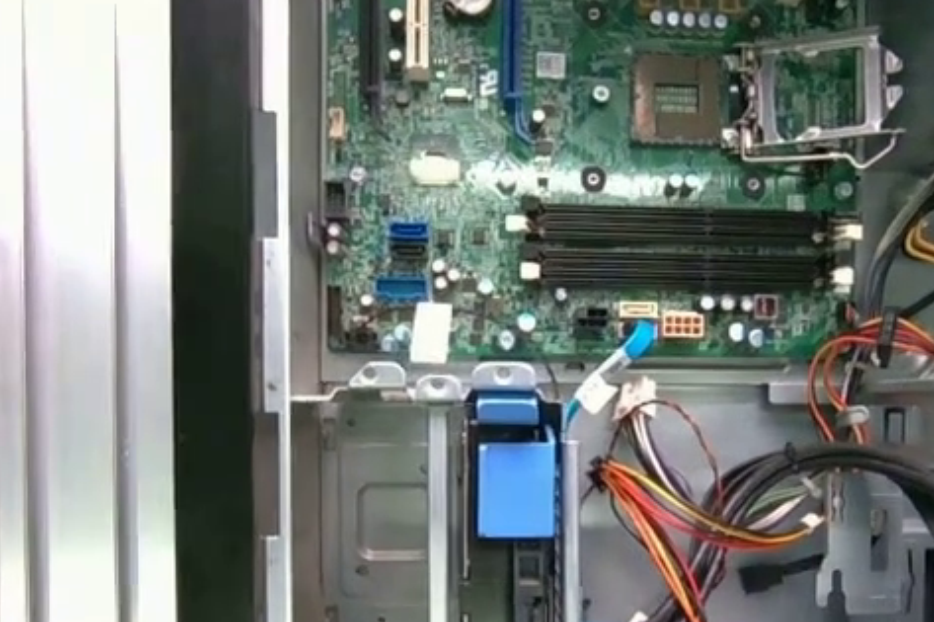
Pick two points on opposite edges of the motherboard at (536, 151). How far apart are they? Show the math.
Physical span ≈ 23.0 cm
Edges: (326, 151), (834, 151)
Apparent span = 834 − 326 = 508 px
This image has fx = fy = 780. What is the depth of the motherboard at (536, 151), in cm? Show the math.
Distance = focal length × physical span ÷ apparent span = 780 × 23.0 ÷ 508 = 35.3 cm
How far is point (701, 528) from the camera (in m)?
0.307
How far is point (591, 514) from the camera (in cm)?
37.3
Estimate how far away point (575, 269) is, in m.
0.350
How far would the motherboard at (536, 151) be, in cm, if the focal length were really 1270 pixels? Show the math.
Distance = focal length × physical span ÷ apparent span = 1270 × 23.0 ÷ 508 = 57.5 cm
